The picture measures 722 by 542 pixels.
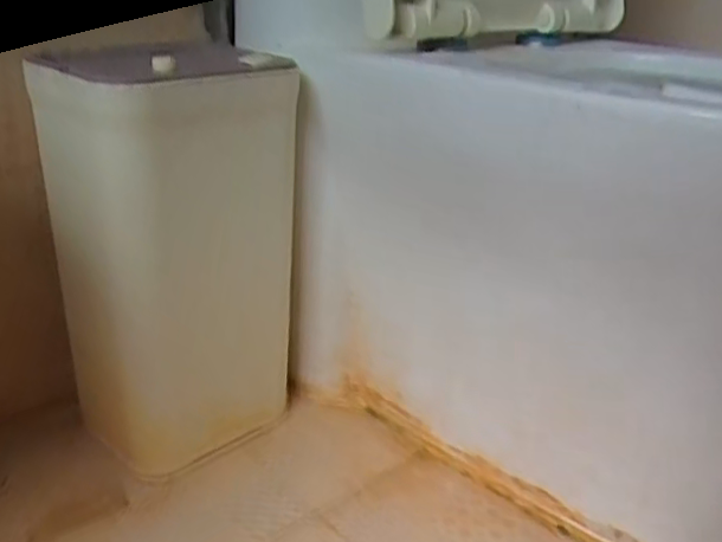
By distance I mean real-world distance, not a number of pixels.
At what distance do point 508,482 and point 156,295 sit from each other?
38.1 cm

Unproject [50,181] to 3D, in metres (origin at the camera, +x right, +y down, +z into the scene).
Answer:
(-0.281, -0.081, 0.664)

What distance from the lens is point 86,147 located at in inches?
23.04

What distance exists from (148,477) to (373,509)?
220mm

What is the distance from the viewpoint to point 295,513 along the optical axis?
691mm

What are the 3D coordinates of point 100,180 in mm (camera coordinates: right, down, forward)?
(-215, -75, 604)

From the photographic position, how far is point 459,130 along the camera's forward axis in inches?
22.33

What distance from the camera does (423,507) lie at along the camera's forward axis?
2.317 feet

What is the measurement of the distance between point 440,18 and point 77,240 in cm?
39.0

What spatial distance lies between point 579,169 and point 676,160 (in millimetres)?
71

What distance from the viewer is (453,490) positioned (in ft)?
2.398

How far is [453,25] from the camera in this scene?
68.4cm

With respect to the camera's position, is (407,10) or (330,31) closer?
(407,10)

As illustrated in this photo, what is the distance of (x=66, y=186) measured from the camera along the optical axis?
2.067 feet

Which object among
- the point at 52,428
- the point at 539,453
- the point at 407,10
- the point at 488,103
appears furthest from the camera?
the point at 52,428

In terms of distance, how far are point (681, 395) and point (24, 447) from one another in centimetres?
62.9

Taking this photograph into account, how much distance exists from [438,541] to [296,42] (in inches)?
19.17

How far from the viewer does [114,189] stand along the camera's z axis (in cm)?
61.0

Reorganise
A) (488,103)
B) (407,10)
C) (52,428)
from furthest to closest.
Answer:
(52,428), (407,10), (488,103)

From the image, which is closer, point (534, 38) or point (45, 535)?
point (45, 535)

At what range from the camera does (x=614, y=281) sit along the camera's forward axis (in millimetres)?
574

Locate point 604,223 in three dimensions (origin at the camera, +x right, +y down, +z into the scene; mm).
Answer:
(184, -36, 555)

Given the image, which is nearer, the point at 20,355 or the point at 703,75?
the point at 703,75
